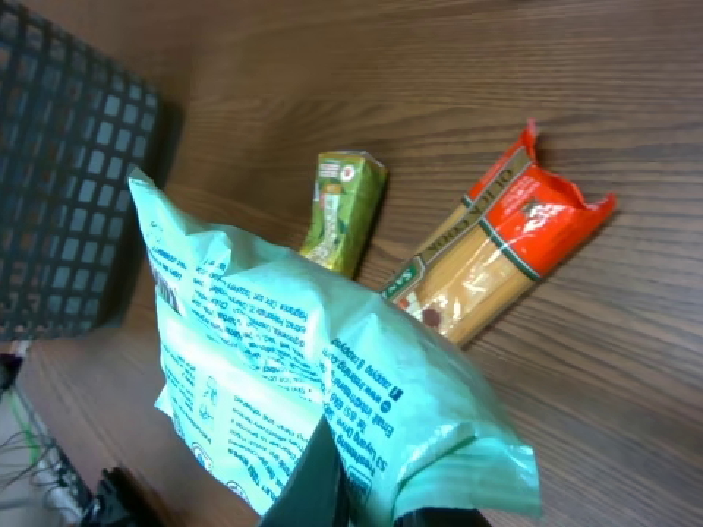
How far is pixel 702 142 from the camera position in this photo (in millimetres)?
271

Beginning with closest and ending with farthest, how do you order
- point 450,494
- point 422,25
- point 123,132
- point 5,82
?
point 450,494 < point 422,25 < point 5,82 < point 123,132

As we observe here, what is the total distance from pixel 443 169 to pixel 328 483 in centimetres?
34.5

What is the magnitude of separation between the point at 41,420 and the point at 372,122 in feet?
2.35

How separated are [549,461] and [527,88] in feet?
0.86

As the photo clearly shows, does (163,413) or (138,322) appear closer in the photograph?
(163,413)

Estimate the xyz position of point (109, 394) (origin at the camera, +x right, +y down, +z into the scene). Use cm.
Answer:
(-32.4, 17.6, 65.1)

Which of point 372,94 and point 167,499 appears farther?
point 167,499

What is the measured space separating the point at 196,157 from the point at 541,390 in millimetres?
505

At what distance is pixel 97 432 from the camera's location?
65.1 cm

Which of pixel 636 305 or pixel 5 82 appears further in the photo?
pixel 5 82

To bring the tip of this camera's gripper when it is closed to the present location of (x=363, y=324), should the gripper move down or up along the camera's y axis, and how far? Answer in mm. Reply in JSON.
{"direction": "up", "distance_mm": 23}

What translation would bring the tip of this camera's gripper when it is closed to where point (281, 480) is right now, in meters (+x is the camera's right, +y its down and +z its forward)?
(-0.020, 0.016, 0.016)

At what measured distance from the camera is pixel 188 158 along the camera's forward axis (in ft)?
2.09

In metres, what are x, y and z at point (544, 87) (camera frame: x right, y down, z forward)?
(0.142, -0.130, 0.341)

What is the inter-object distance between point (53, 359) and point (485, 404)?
87.6 cm

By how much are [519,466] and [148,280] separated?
2.092 ft

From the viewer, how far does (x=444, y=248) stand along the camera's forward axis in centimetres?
32.6

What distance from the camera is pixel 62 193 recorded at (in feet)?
1.86

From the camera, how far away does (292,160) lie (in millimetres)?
503

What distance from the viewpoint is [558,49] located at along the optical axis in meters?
0.34

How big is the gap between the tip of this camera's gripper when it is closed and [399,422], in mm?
20

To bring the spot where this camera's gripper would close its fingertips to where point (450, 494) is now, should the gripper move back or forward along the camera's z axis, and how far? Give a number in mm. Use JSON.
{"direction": "back", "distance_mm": 33}

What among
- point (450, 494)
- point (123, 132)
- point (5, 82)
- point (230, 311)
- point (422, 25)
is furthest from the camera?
point (123, 132)

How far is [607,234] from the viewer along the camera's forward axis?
11.67 inches

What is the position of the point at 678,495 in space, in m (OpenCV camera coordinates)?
(0.179, 0.127, 0.249)

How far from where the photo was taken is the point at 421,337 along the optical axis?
3.63 inches
